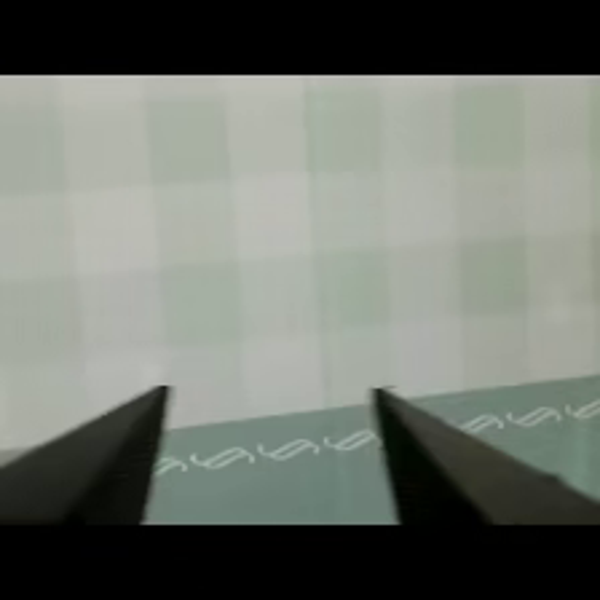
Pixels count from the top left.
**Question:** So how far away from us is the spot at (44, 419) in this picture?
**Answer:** 0.312 meters

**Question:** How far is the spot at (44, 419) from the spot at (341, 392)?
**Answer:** 0.148 meters

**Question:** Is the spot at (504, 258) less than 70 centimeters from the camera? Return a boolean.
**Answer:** True

